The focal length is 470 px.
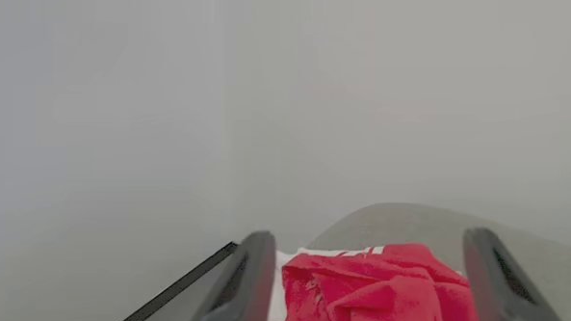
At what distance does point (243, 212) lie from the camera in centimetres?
83.0

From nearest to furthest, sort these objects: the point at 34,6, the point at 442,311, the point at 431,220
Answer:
the point at 442,311 → the point at 431,220 → the point at 34,6

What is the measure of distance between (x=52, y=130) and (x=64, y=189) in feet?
0.250

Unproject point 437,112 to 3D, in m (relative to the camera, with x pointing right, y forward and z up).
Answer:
(0.177, 0.536, 0.057)

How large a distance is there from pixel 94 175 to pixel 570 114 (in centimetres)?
55.9

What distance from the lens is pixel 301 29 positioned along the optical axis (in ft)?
1.971

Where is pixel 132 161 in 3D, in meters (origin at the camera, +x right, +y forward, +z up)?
(-0.197, 0.664, -0.002)

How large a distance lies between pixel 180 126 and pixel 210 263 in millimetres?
265

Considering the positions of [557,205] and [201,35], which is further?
[201,35]

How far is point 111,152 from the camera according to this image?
639mm

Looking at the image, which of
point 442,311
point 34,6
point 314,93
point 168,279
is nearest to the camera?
point 442,311

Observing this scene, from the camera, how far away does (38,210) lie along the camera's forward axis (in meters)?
0.591

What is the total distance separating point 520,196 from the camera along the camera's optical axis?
51.7 centimetres

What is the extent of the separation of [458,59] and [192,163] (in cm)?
42.3

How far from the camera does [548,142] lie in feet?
1.553

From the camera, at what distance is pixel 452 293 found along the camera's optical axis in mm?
209

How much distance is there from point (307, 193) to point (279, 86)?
0.541 ft

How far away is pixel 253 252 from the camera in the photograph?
9.4 cm

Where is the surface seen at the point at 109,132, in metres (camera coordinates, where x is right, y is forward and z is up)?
(-0.212, 0.626, 0.034)

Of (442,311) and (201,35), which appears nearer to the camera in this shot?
(442,311)

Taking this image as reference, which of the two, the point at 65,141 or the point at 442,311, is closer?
the point at 442,311

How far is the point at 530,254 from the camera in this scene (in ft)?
1.181

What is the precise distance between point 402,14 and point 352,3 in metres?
0.062
